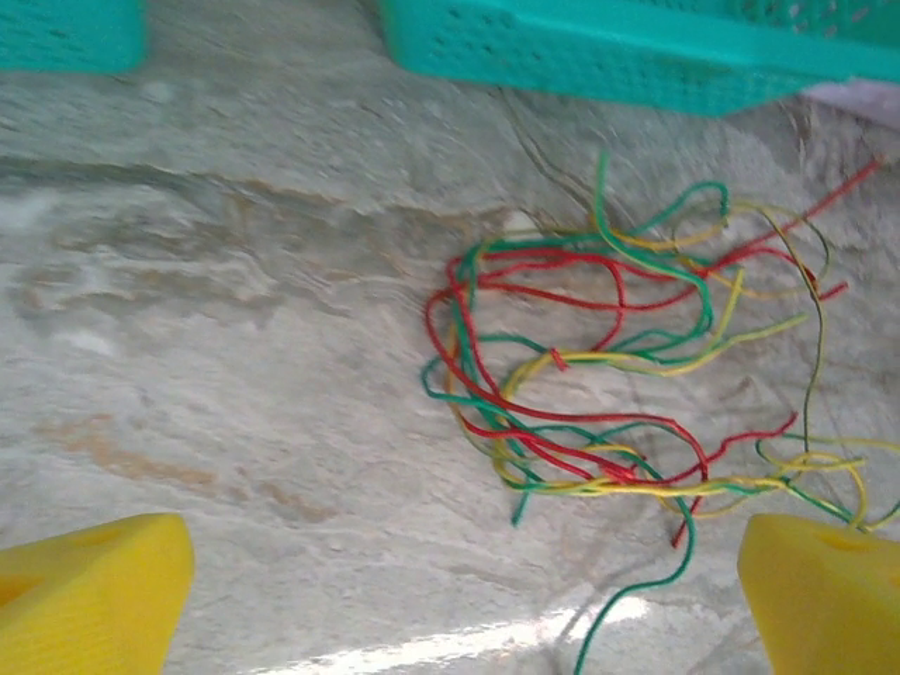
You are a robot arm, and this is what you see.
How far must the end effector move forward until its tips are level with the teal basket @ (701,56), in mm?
152 mm
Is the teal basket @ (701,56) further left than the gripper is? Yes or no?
No
